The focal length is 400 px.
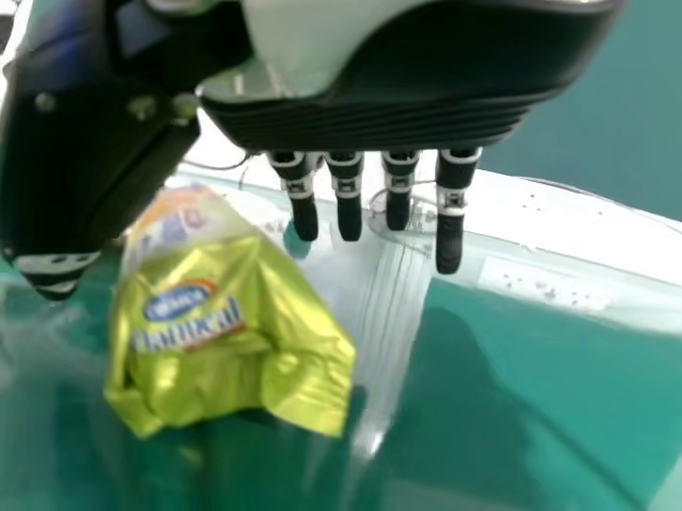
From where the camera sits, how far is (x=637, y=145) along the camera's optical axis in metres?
0.566

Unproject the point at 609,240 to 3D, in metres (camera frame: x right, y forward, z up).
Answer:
(0.376, 0.552, 0.025)

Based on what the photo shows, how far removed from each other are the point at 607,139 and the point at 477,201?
253mm

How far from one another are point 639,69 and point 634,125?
0.097 meters

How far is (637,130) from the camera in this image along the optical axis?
1.839 feet

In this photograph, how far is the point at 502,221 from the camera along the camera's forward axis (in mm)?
575

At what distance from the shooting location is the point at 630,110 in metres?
0.555

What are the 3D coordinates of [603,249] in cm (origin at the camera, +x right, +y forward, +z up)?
(36.1, 54.6, 1.0)

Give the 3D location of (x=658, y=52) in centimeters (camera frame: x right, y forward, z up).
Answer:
(49.5, 51.4, 34.3)

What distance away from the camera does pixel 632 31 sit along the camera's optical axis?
518mm

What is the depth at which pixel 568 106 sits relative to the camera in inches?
22.97

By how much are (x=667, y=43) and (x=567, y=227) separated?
384 mm

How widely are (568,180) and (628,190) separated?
0.356 feet

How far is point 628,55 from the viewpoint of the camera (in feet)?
1.748

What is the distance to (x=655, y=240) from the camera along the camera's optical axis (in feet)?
1.809

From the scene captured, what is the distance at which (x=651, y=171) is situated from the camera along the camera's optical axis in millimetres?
569

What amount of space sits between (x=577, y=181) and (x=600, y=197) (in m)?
0.048
